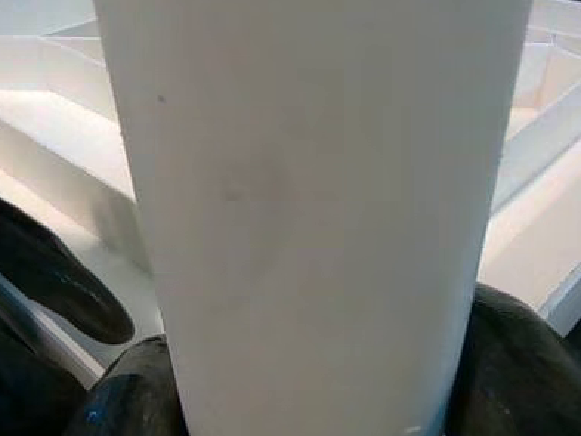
distance camera to the point at (39, 361) ... 161 mm
distance camera to the point at (457, 373) ... 75 mm
distance camera to the point at (566, 172) ... 306 mm
distance camera to the point at (151, 126) ... 56 mm
